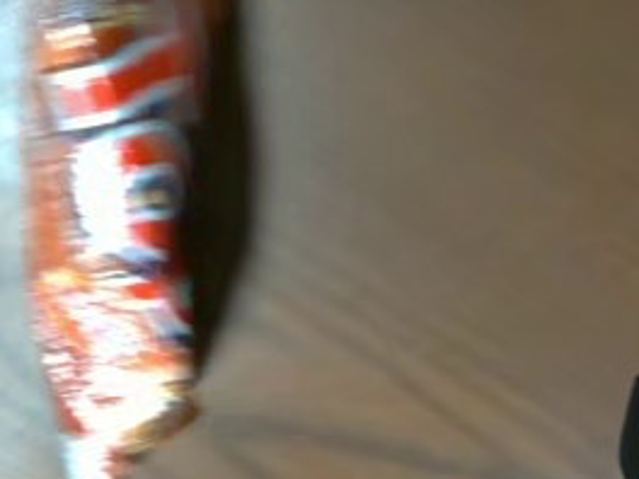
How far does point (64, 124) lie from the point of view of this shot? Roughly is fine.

6 in.

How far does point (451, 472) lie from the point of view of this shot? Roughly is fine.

11 in.

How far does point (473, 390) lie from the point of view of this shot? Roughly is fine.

10 in.

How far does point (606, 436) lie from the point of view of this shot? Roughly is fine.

10 in.

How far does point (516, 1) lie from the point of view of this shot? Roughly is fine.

7 in.

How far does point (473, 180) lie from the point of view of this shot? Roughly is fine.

8 in.

